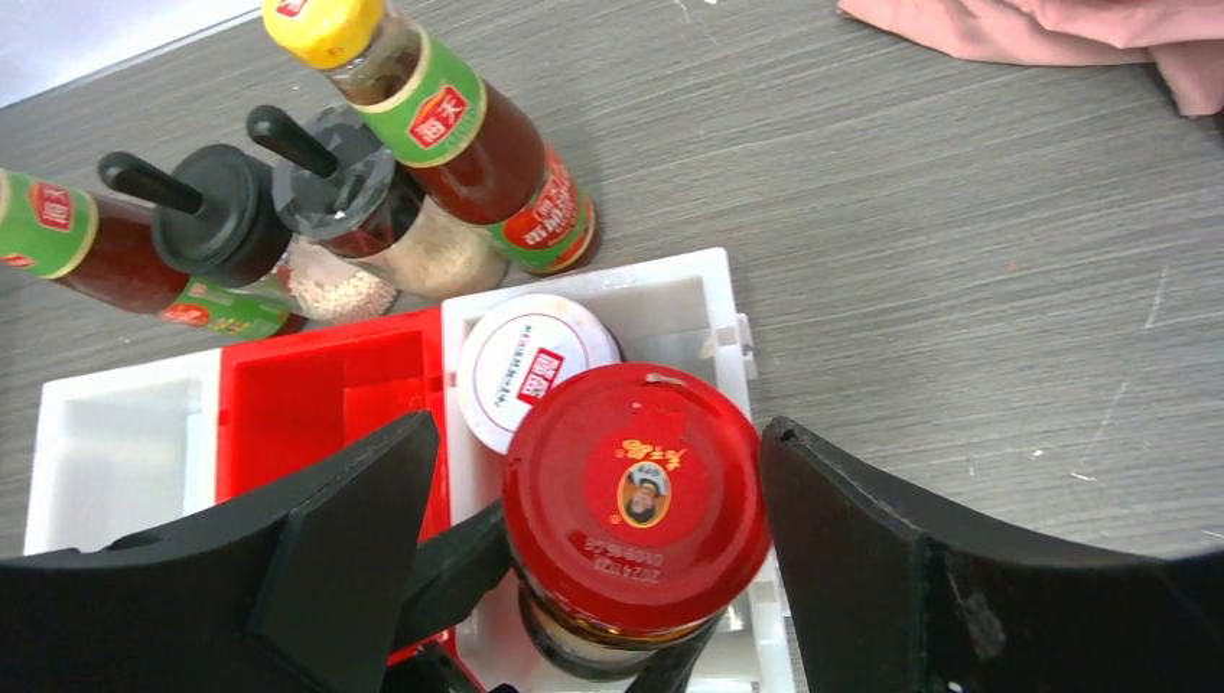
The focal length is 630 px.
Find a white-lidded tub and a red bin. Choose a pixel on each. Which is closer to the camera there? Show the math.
White-lidded tub: pixel (527, 368), depth ~ 22.6 cm
Red bin: pixel (303, 404), depth ~ 33.6 cm
Comparison: 22.6 < 33.6
Answer: white-lidded tub
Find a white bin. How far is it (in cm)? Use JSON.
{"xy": [693, 289], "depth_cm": 24.4}
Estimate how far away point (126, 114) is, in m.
0.47
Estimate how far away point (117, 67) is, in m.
0.49
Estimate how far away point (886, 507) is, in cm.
8.8
